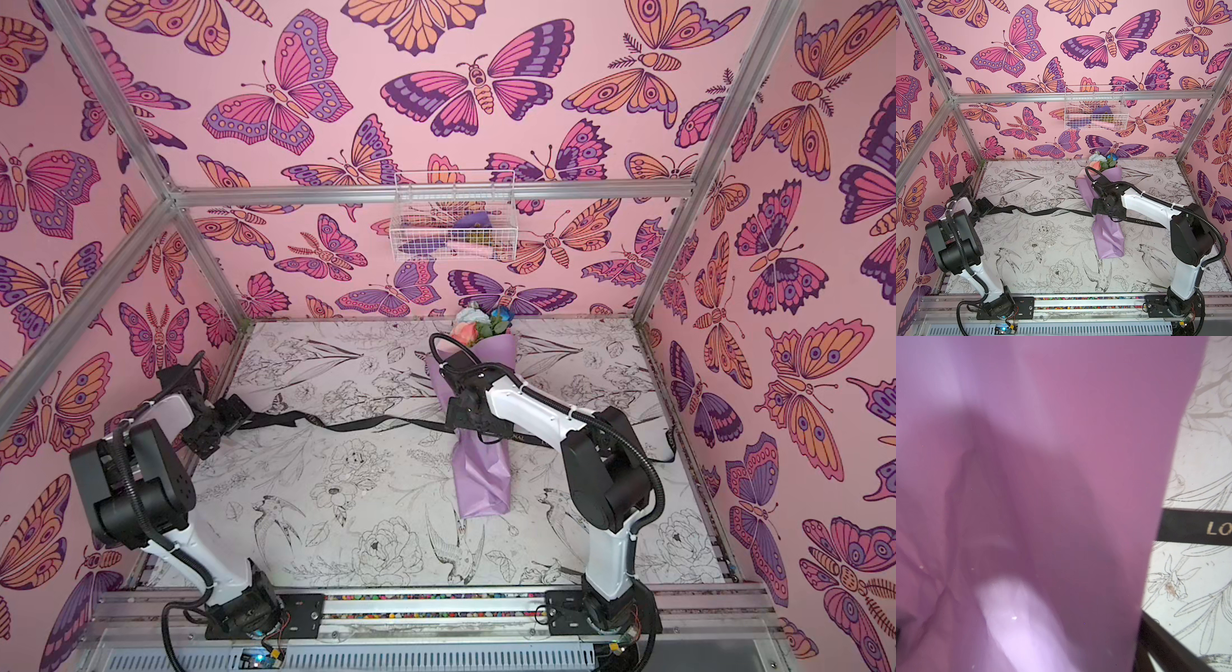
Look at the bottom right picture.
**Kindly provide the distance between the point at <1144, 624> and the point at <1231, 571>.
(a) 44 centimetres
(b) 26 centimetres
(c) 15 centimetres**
(c)

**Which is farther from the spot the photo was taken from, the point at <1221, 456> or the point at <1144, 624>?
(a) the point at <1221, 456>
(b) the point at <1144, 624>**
(a)

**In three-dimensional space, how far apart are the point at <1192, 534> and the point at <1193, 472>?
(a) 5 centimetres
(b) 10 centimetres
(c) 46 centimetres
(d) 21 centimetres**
(a)

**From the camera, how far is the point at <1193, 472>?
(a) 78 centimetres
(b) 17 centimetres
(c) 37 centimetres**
(b)

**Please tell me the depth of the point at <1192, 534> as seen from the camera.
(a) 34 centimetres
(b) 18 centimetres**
(b)

